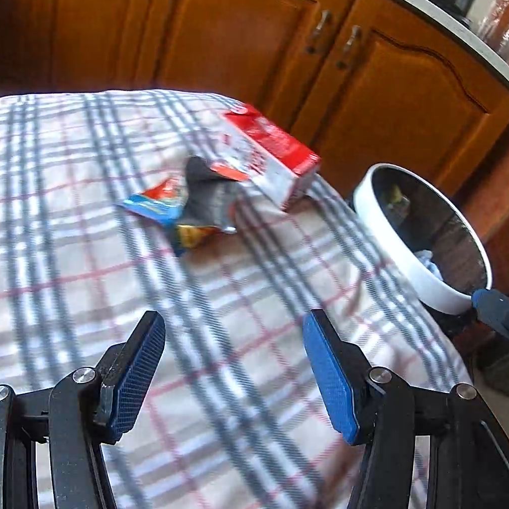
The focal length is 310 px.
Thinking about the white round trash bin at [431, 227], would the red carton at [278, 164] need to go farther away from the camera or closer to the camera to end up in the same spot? Farther
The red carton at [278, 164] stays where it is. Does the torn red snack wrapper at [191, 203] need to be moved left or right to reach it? Right
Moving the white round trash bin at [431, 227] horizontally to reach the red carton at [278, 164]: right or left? Left
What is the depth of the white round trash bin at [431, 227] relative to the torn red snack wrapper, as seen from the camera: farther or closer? Farther
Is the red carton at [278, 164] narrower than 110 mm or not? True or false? True
